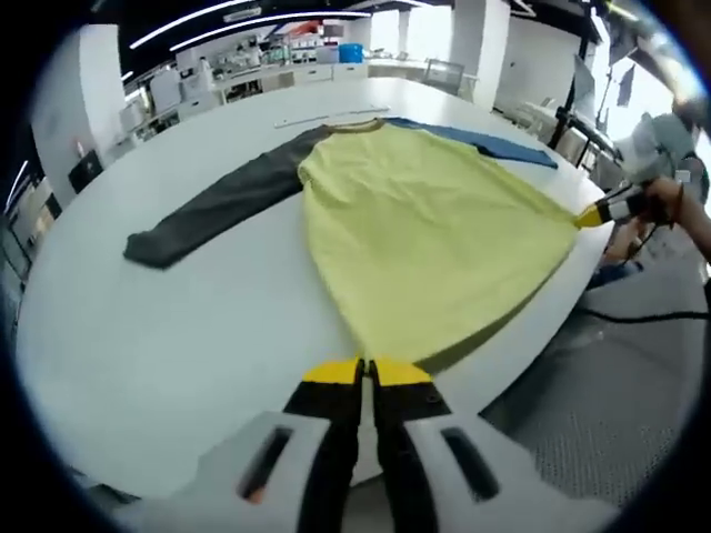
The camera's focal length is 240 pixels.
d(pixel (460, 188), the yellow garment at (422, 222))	0.100m.
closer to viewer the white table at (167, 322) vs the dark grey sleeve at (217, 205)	The white table.
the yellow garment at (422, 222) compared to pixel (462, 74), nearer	The yellow garment at (422, 222).
